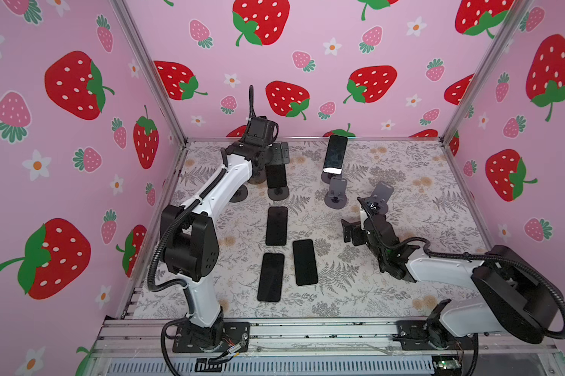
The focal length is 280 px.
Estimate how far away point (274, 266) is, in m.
0.87
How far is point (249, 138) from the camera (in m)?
0.70
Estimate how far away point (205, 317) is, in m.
0.61
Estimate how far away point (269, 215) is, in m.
0.98
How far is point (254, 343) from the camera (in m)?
0.74
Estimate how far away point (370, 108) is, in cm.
115.1
